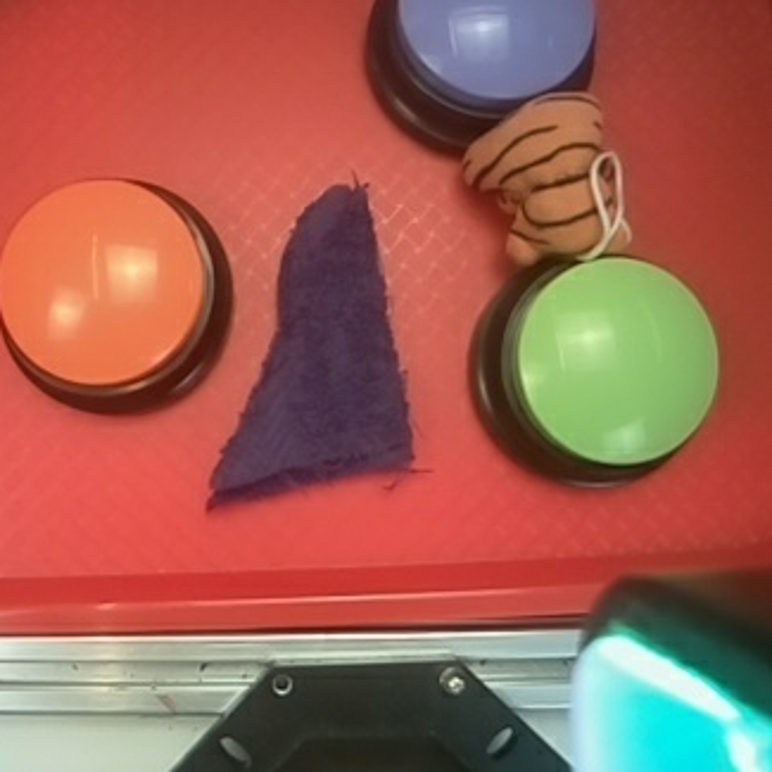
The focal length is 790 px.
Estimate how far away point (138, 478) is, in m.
0.296
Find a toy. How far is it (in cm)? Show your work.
Pixel: (547, 169)
Edges: (526, 106), (566, 257)
Apparent span = √((566 − 526)² + (257 − 106)²) = 156 px
Physical span ≈ 5.3 cm
Distance from the camera = focal length × physical span ÷ apparent span = 790 × 5.3 ÷ 156 = 26.8 cm
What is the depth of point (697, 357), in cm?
26.2
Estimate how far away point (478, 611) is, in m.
0.289
